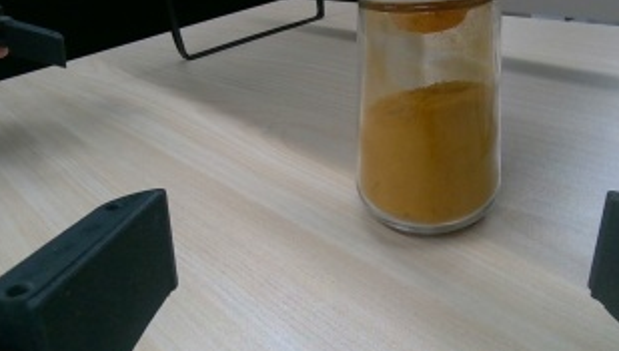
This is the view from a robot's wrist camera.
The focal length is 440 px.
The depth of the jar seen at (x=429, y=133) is 21.9 cm.
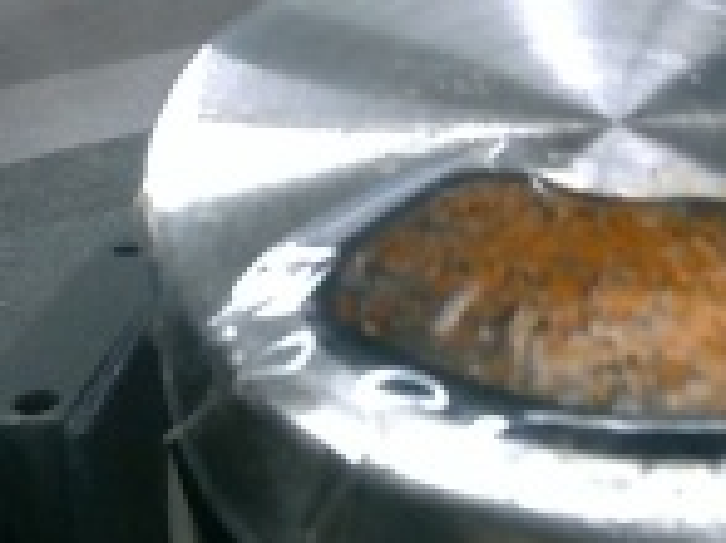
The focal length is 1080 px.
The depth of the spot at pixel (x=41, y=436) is 7.3 cm.
